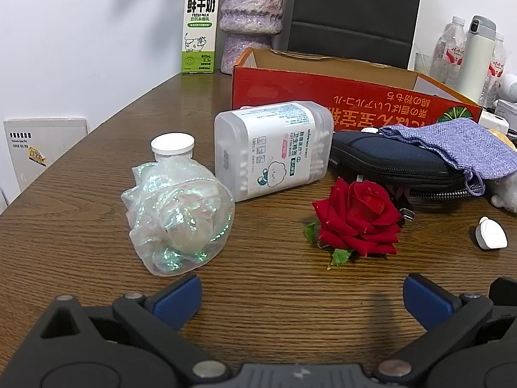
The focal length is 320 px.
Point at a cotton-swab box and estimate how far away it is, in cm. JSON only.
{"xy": [274, 150], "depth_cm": 21.8}
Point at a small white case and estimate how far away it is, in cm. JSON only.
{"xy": [492, 233], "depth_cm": 21.7}
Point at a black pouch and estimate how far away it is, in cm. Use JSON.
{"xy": [395, 165], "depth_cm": 20.3}
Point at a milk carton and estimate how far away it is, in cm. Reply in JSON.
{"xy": [200, 24], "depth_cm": 56.4}
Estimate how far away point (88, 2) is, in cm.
57.8
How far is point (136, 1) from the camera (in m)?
0.60
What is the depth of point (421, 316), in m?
0.11
